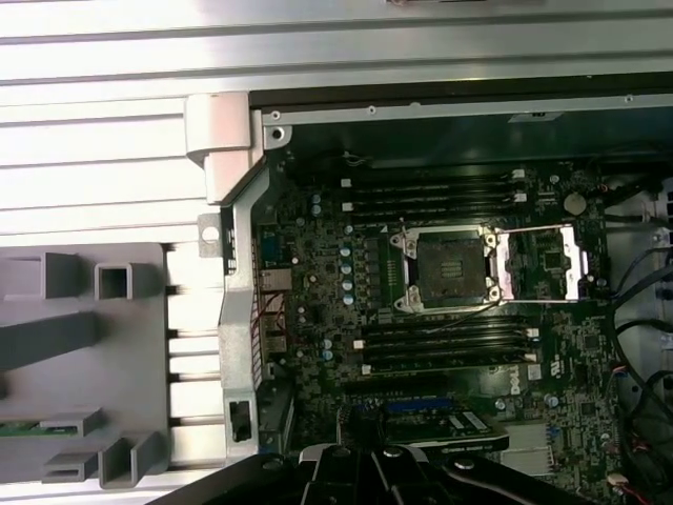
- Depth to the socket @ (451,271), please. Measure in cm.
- 36.3cm
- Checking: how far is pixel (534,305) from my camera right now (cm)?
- 36.6cm
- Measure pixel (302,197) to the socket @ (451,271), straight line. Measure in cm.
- 14.6cm
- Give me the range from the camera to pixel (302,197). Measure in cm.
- 36.5cm
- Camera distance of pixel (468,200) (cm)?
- 36.5cm
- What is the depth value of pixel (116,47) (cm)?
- 38.3cm
